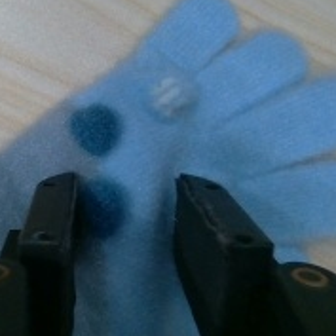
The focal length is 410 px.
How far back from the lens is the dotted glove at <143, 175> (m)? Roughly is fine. 0.09 m
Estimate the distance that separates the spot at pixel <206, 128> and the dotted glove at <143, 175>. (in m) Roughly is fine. 0.03 m
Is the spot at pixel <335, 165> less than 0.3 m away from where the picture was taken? yep
